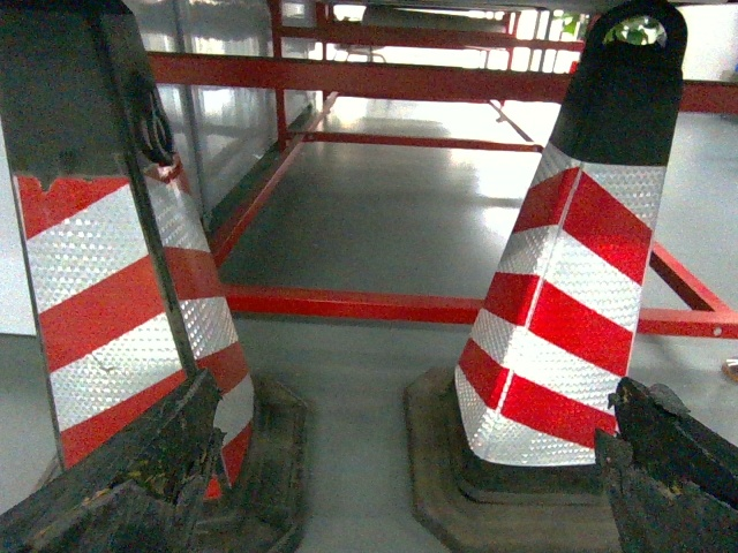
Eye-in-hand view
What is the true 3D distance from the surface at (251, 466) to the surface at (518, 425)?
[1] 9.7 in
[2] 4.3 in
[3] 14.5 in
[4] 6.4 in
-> 3
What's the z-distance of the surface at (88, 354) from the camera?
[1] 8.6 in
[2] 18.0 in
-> 2
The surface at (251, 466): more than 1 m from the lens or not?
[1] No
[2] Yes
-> 1
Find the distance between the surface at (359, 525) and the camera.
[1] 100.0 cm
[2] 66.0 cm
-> 2
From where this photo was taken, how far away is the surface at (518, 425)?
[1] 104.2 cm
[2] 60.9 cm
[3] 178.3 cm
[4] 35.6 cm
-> 2
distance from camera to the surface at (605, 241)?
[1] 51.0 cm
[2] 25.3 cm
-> 1
